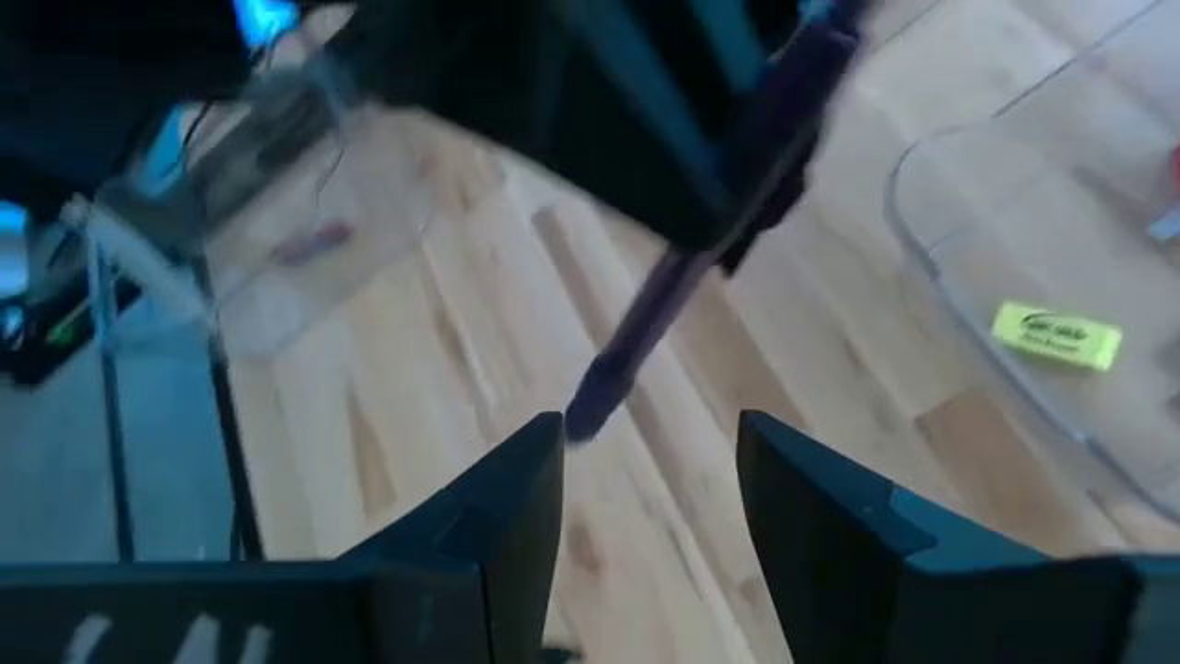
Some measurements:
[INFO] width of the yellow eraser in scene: 2 cm.
